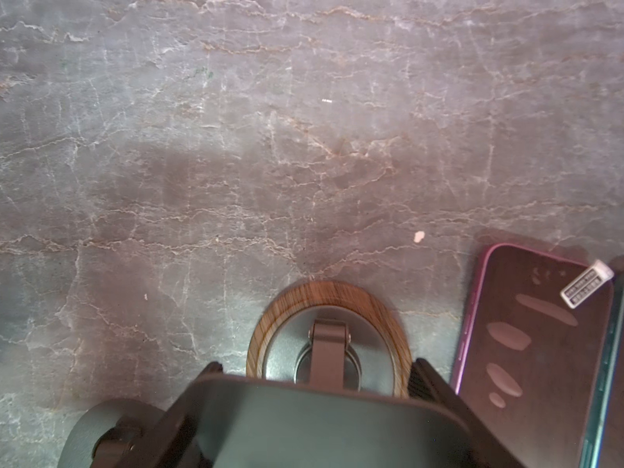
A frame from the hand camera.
camera range to the point at 338,229 (centimeters) = 16.2
measured depth of the point at 272,231 (centimeters) = 16.3
lens-to-point at 3,58 distance (centimeters) = 17.2
camera range to the point at 55,153 (centimeters) = 16.8
the point at 574,252 depth (from camera) (centimeters) = 15.8
the point at 60,35 distance from lens (centimeters) = 17.2
